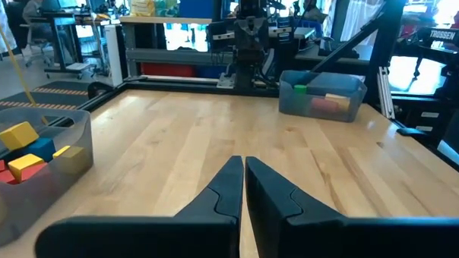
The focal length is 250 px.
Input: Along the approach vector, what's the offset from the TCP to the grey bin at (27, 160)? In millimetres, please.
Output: 207 millimetres
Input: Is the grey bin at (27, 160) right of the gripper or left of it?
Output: left
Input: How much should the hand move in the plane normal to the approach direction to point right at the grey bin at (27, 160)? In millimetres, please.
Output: left by 279 millimetres; down by 103 millimetres
